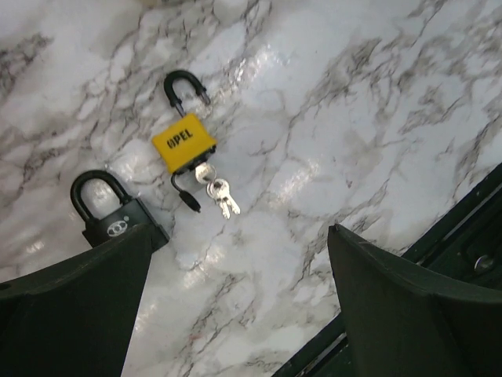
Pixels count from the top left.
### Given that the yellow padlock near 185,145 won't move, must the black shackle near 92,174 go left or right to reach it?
Right.

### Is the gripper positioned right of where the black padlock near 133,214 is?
Yes.

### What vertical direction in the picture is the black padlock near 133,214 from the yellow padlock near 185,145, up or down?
Down.

